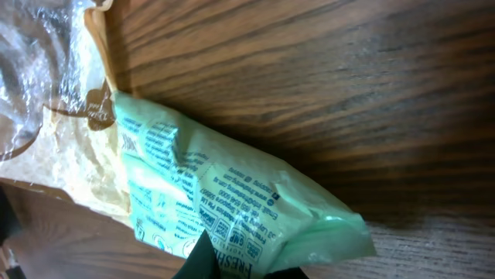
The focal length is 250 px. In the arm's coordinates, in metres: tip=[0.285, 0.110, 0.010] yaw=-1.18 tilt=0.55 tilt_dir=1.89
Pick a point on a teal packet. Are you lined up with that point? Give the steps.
Teal packet: pixel (210, 185)
Where the gripper would land: (270, 201)
Gap right in the picture ≈ -0.005 m
Gap up in the picture ≈ 0.024 m
Picture right, in the arm's axes = (cos(yaw), sin(yaw)) = (cos(-1.18), sin(-1.18)) = (0.381, -0.925)
Picture up, in the arm's axes = (-sin(yaw), cos(yaw)) = (0.925, 0.381)
Move = gap right × picture right + gap up × picture up = -0.005 × (0.381, -0.925) + 0.024 × (0.925, 0.381) = (0.020, 0.014) m
Target = tip + move = (0.285, 0.110) + (0.020, 0.014) = (0.305, 0.124) m
Distance to move = √(0.020² + 0.014²) = 0.024 m
Lined up (within 0.02 m)? 0.024 ≥ 0.02, so no
